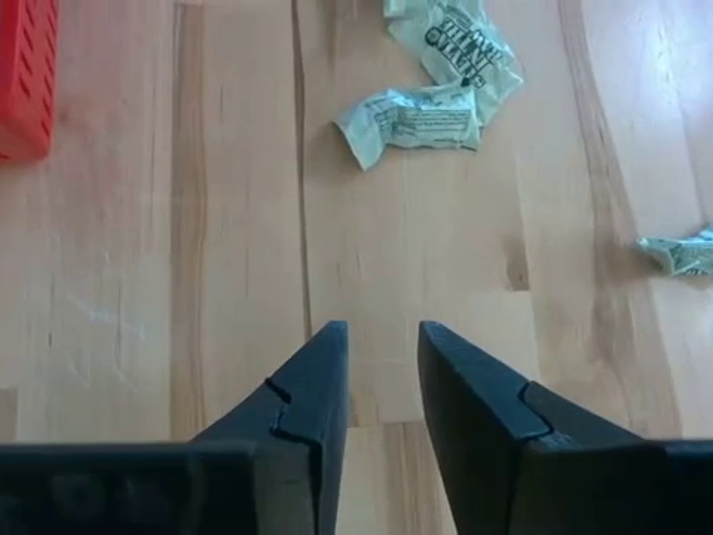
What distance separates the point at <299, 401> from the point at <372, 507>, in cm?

11.0 centimeters

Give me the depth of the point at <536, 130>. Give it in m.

0.203 meters

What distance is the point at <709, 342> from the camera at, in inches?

8.0 inches

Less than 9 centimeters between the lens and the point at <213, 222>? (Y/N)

N

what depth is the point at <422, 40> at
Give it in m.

0.192 meters

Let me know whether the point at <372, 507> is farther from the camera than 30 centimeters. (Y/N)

N

